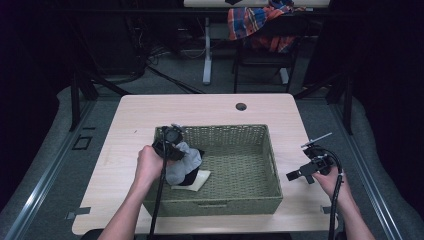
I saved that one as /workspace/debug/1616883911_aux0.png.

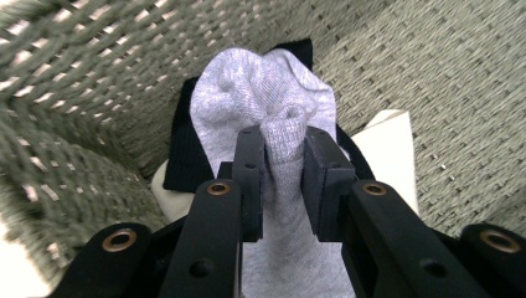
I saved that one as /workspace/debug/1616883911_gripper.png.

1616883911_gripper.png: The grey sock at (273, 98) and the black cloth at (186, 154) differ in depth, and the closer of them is the grey sock.
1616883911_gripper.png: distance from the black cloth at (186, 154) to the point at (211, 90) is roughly 2.4 inches
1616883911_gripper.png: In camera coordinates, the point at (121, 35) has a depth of 5.2 inches.
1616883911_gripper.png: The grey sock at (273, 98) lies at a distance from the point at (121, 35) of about 3.2 inches.
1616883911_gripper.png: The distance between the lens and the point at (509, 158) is 7.6 inches.
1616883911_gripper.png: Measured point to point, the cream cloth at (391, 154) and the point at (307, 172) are 4.2 inches apart.
